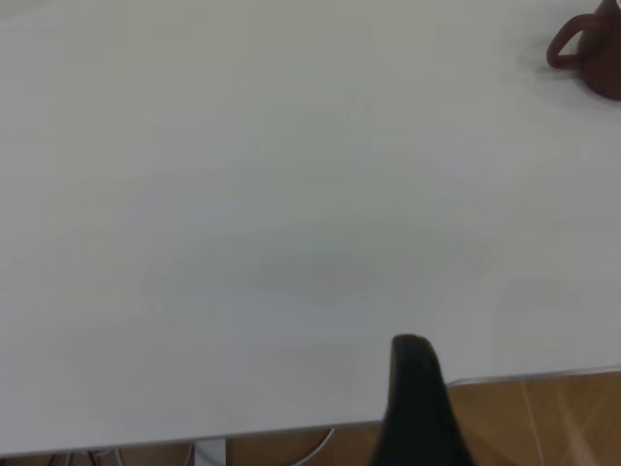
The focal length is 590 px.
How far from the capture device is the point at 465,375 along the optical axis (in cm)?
46.4

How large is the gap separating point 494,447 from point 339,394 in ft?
3.25

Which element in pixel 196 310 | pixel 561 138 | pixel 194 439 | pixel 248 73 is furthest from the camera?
pixel 248 73

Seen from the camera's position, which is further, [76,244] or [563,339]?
[76,244]

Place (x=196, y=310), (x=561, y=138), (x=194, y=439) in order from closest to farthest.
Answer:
(x=194, y=439), (x=196, y=310), (x=561, y=138)

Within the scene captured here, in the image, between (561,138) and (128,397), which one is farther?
(561,138)

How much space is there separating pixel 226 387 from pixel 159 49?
0.35 metres

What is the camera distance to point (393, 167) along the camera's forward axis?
1.781 ft

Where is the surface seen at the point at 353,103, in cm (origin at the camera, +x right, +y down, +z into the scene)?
(3.5, -13.2, 57.3)

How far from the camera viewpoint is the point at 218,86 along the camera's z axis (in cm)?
58.6

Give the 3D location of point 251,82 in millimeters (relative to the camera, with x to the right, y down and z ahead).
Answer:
(-64, -156, 588)

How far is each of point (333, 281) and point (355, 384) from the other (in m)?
0.09

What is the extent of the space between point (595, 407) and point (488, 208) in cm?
102.7

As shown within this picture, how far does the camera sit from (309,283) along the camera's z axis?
499 millimetres

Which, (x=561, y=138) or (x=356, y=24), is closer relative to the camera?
(x=561, y=138)

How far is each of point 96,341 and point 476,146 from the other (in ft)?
1.22

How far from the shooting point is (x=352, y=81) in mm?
584

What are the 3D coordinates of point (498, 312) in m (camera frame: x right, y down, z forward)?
(0.147, 0.058, 0.484)

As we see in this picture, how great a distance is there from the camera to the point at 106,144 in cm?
56.2

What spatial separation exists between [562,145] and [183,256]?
1.164 feet

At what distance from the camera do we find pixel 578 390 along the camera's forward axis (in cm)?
136.0

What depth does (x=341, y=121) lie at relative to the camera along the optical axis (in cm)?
56.5

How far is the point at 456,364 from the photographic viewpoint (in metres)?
0.47
